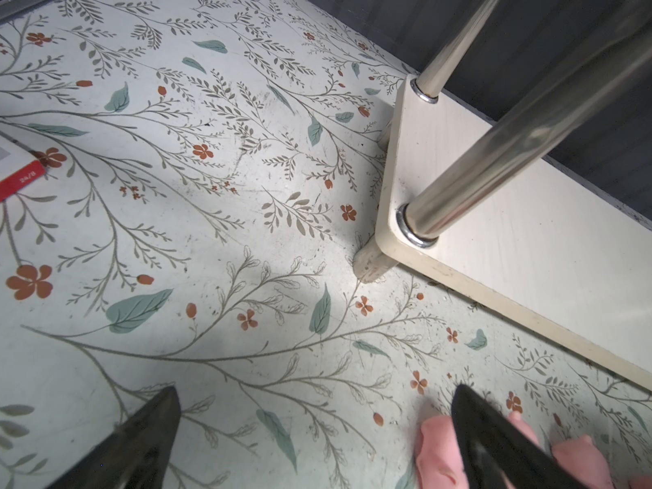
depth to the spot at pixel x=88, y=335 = 133 mm
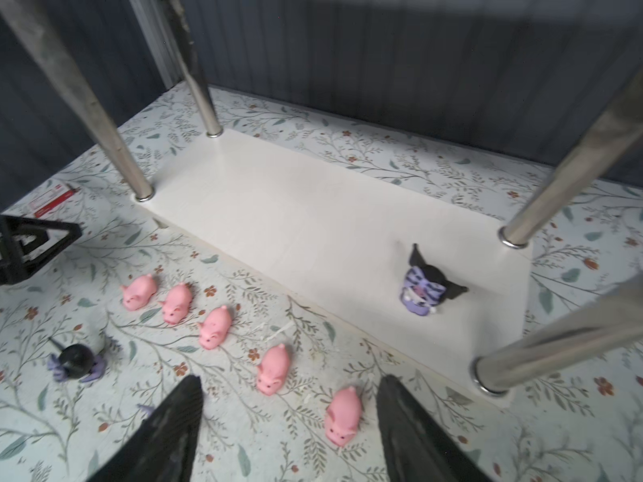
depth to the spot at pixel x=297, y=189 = 380 mm
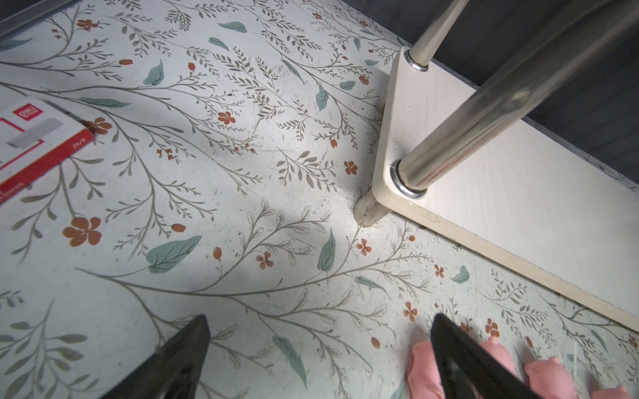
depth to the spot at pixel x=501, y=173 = 211 mm
